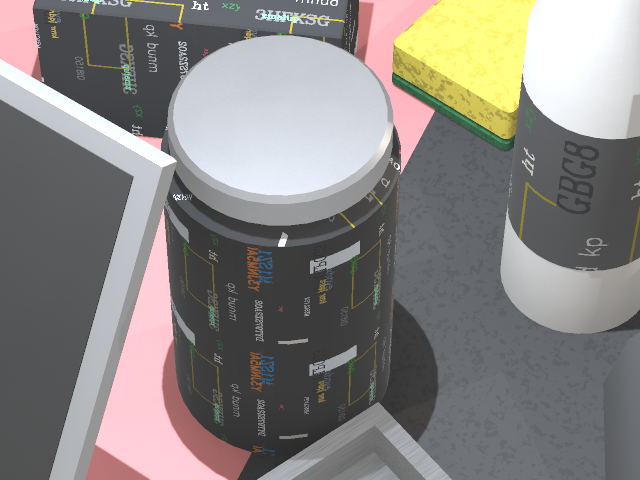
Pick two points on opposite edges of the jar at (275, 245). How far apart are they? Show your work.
Physical span: about 8.0 cm
Edge pixels: (166, 245), (396, 245)
Span in pixels = 396 - 166 = 230 px
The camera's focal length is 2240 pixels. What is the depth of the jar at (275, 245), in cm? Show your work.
Depth = focal length * physical span / span in pixels = 2240 * 8.0 / 230 = 77.9 cm
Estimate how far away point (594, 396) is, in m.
0.86
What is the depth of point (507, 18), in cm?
94.5
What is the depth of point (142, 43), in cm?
89.3
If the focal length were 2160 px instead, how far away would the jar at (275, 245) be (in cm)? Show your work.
Depth = focal length * physical span / span in pixels = 2160 * 8.0 / 230 = 75.1 cm
